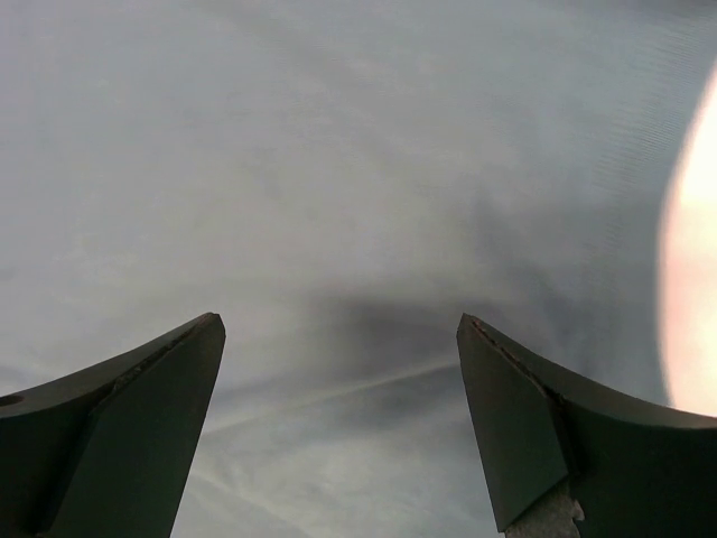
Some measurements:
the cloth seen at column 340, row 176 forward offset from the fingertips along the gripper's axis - 87 mm.
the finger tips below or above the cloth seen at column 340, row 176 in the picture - Below.
